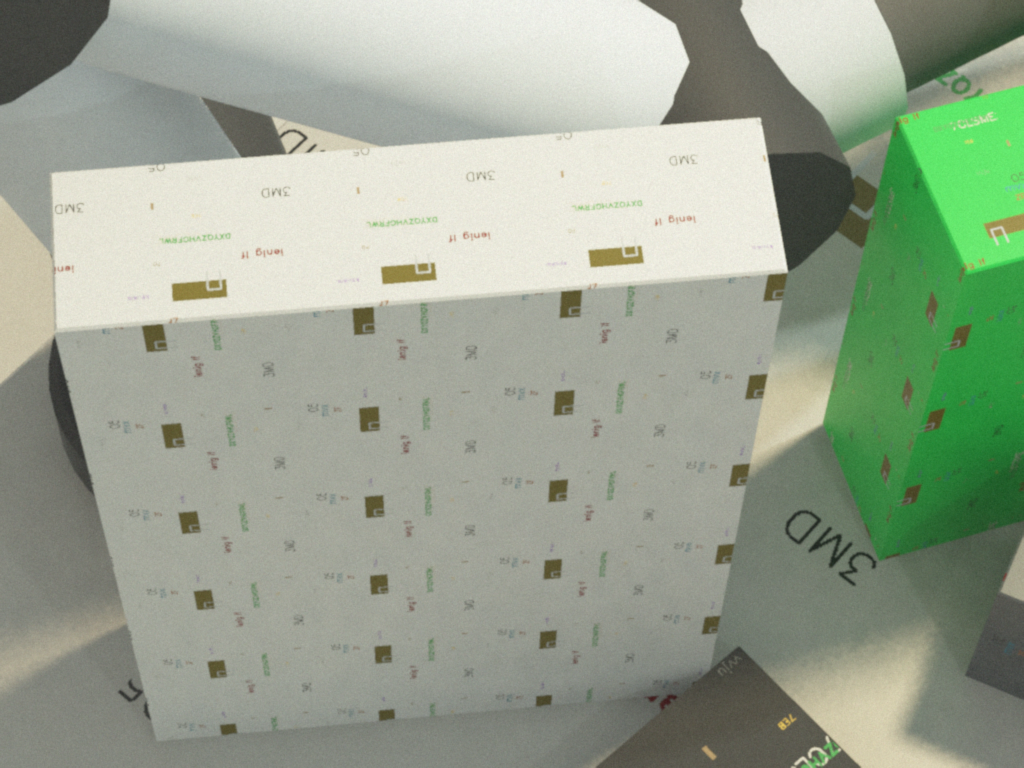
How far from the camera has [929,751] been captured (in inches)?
39.45

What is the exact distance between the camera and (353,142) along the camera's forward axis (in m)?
1.12

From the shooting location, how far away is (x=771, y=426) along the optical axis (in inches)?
41.90

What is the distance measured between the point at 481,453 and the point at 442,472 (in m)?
0.01

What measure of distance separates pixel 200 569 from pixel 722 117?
21.8 cm

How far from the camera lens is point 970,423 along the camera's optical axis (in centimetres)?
95.6

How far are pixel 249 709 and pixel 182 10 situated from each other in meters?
0.29

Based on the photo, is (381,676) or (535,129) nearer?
(535,129)

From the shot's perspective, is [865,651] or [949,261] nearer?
[949,261]

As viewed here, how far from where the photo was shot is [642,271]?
0.76 m

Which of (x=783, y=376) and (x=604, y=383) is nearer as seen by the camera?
(x=604, y=383)

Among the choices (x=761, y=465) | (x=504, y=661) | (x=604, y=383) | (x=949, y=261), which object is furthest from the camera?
(x=761, y=465)

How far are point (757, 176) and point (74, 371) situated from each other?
19.3 cm

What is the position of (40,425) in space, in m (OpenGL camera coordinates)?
(-0.176, -0.016, -1.059)

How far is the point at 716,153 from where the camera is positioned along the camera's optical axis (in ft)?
2.55

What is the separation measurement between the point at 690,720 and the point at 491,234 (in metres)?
0.28

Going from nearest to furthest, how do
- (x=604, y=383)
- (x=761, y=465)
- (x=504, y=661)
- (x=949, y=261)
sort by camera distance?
(x=604, y=383)
(x=949, y=261)
(x=504, y=661)
(x=761, y=465)

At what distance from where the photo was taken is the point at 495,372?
79.0 centimetres

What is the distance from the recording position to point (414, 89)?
2.770 feet

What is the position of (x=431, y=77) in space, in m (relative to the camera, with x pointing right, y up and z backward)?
(-0.024, 0.091, -0.844)

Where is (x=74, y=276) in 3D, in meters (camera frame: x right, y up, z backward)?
(-0.116, 0.029, -0.754)

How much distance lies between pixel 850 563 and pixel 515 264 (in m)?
0.32

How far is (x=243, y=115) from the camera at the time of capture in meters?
0.97
